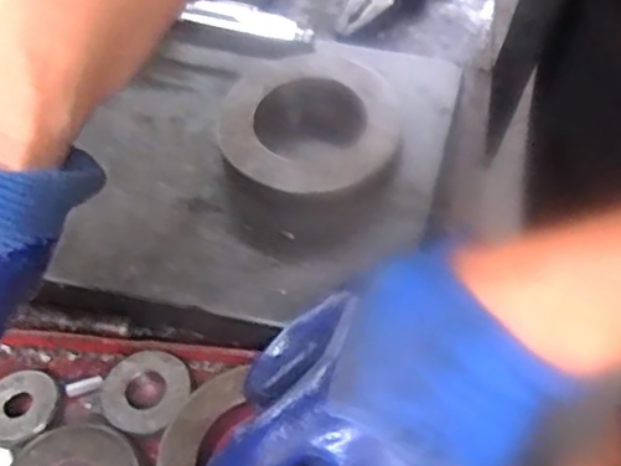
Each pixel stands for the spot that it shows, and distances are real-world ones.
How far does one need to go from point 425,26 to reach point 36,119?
13.11 inches

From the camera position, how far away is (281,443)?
0.278 meters

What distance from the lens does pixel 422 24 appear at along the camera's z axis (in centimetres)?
51.7

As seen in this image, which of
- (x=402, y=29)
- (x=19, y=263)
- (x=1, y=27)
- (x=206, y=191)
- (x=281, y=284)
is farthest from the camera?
(x=402, y=29)

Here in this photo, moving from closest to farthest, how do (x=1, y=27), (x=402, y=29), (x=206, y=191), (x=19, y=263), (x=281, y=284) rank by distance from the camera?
(x=19, y=263)
(x=1, y=27)
(x=281, y=284)
(x=206, y=191)
(x=402, y=29)

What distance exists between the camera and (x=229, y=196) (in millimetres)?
404

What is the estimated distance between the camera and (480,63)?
48.9 cm

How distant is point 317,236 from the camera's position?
15.25 inches

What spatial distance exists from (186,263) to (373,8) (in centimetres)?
23.7

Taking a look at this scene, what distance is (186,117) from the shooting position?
438 mm

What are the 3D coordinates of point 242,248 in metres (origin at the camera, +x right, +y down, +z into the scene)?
(-0.034, 0.008, 0.383)

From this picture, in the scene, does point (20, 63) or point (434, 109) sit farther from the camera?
point (434, 109)

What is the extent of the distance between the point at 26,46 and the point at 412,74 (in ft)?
0.781

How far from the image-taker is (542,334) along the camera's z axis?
26.3cm

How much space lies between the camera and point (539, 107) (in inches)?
19.21

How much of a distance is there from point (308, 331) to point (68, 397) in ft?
0.416

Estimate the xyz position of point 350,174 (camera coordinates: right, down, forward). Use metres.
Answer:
(0.021, -0.031, 0.385)

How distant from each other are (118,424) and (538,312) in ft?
0.658

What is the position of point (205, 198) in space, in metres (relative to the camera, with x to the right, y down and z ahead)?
(-0.055, -0.018, 0.402)

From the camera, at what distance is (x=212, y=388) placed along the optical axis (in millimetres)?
348

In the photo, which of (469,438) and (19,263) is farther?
(469,438)

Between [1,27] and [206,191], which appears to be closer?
[1,27]

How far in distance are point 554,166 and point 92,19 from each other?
32.6cm
